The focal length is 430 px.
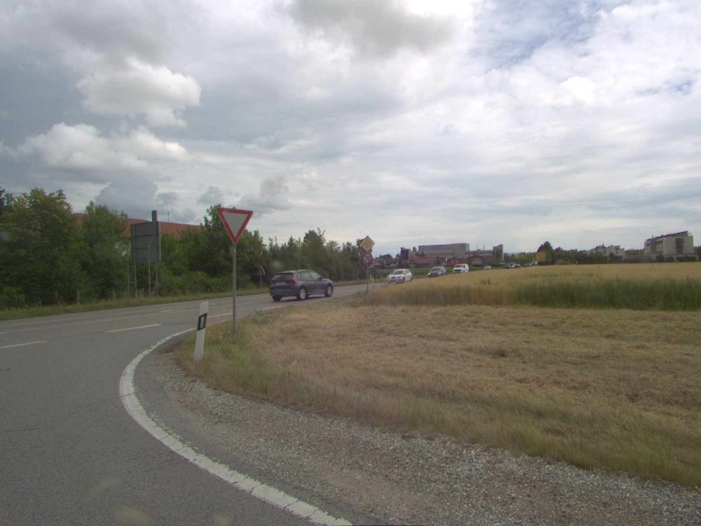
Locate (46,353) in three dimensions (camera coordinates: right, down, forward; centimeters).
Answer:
(-569, 164, 844)

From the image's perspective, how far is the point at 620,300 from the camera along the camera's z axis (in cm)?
1408

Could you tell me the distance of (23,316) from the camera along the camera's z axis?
19.9 metres

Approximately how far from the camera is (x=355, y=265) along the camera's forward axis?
216ft

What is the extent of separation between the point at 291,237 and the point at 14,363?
48.7 meters

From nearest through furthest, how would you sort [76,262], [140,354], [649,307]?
[140,354] < [649,307] < [76,262]

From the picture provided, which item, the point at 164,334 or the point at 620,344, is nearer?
the point at 620,344

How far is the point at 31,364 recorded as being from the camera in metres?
7.43

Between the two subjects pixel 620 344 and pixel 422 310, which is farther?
pixel 422 310

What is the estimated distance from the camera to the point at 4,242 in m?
33.0

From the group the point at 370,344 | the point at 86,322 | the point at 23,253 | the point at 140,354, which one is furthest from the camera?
the point at 23,253

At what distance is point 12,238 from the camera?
27.9 m

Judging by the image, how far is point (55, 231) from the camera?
99.3 ft

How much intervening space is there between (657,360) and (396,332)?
205 inches

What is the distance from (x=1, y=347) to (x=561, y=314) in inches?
559

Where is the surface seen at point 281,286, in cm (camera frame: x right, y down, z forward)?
(-331, 112, 2100)

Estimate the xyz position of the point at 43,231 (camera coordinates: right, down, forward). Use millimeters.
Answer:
(-20214, -2005, 29847)

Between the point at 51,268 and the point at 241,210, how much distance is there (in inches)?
970

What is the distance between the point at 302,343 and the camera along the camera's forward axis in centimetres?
931

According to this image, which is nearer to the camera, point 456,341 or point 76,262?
point 456,341

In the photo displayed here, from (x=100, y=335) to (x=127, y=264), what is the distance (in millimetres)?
25247

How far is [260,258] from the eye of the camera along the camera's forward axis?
46.6 meters

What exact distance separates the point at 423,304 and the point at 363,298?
11.1 feet
